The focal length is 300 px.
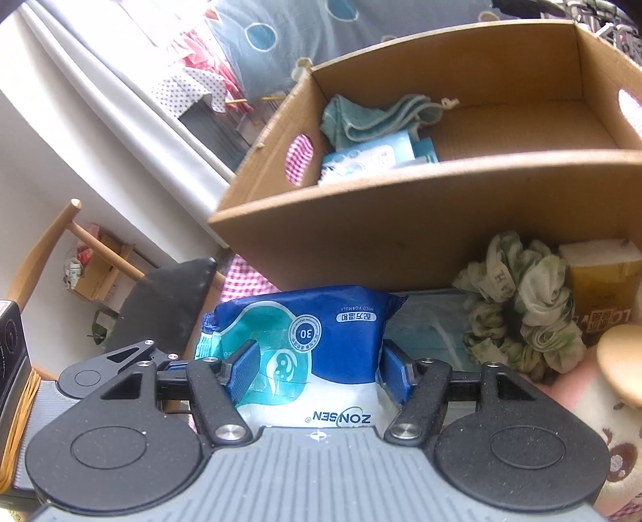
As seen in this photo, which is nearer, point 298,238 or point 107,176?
point 298,238

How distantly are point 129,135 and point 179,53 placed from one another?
43.78 inches

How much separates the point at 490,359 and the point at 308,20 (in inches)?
71.07

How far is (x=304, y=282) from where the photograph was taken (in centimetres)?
24.5

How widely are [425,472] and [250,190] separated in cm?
24.0

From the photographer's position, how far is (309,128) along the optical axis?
1.079ft

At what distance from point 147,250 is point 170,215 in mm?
190

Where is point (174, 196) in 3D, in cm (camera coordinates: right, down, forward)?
(-55.0, -29.1, 101.9)

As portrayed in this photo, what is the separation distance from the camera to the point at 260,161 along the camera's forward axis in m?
0.259

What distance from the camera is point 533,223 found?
12.2 centimetres

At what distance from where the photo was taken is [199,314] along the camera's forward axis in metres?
0.466

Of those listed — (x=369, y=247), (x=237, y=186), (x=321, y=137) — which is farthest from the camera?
(x=321, y=137)

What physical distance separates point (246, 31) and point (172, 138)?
0.992 m

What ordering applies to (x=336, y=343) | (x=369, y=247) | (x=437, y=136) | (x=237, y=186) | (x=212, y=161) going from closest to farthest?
1. (x=336, y=343)
2. (x=369, y=247)
3. (x=237, y=186)
4. (x=437, y=136)
5. (x=212, y=161)

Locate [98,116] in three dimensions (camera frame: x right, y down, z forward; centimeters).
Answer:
(-81.0, -57.8, 76.0)

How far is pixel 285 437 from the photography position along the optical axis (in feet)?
0.187

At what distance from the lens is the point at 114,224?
3.284 ft

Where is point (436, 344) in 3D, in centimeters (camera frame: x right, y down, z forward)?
(7.5, 4.5, 17.7)

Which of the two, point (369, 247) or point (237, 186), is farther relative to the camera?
point (237, 186)

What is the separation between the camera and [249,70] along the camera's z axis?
1.560 meters

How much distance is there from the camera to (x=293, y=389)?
0.131m

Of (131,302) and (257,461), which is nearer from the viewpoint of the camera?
(257,461)

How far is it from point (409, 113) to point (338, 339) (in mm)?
286
